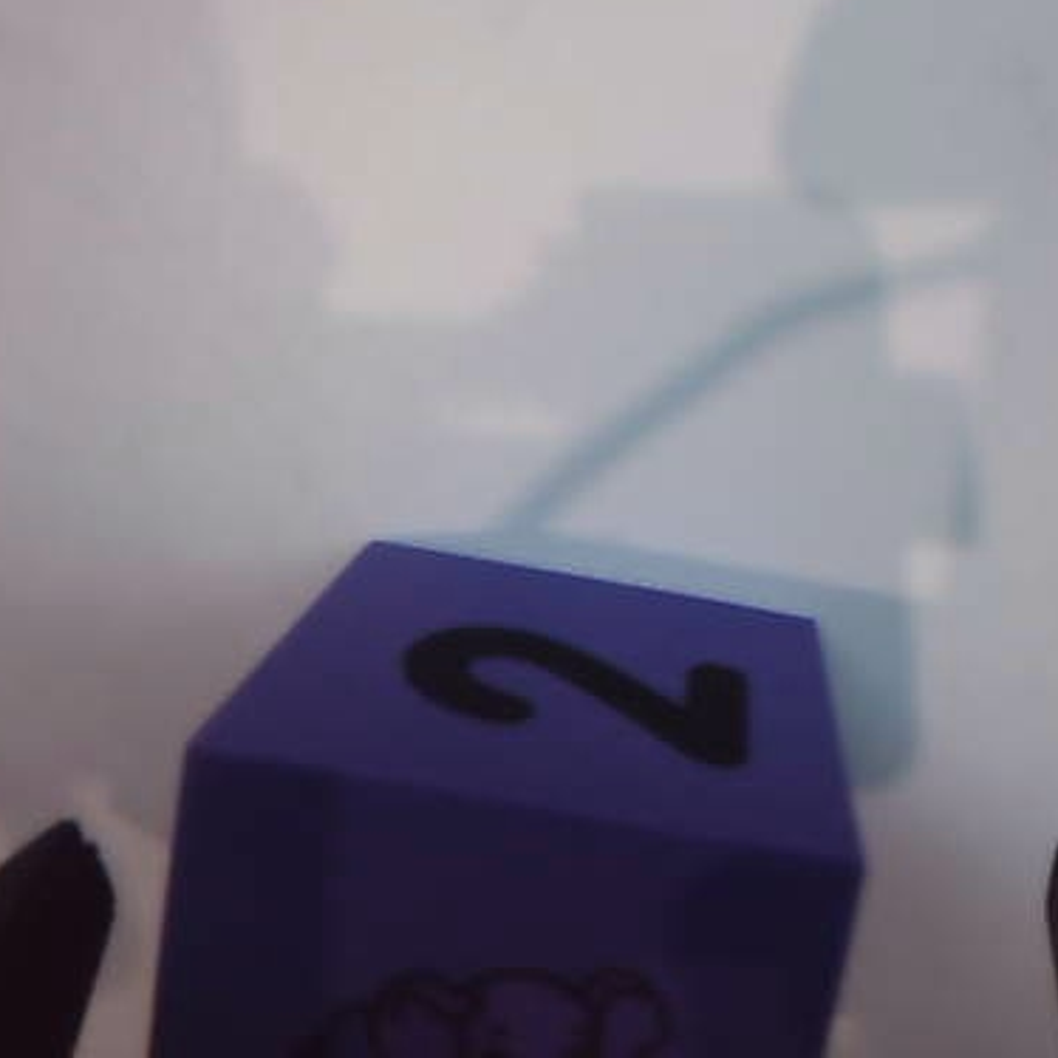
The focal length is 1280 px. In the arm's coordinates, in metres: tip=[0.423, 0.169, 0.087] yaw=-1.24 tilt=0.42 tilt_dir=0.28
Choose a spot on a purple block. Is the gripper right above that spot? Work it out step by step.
Purple block: at (519, 833)
Going straight down, the gripper lands at: (580, 875)
Error right in the picture ≈ -0.005 m
Error up in the picture ≈ 0.003 m
Picture right, in the arm's axes = (cos(yaw), sin(yaw)) = (cos(-1.24), sin(-1.24)) = (0.325, -0.946)
Picture up, in the arm's axes = (-sin(yaw), cos(yaw)) = (0.946, 0.325)
Move = error right * picture right + error up * picture up = -0.005 * (0.325, -0.946) + 0.003 * (0.946, 0.325) = (0.001, 0.006) m
Goal = tip + move = (0.423, 0.169) + (0.001, 0.006) = (0.424, 0.175) m
Distance to move = sqrt(0.001^2 + 0.006^2) = 0.006 m
Lined up (within 0.02 m)? 0.006 < 0.02, so yes
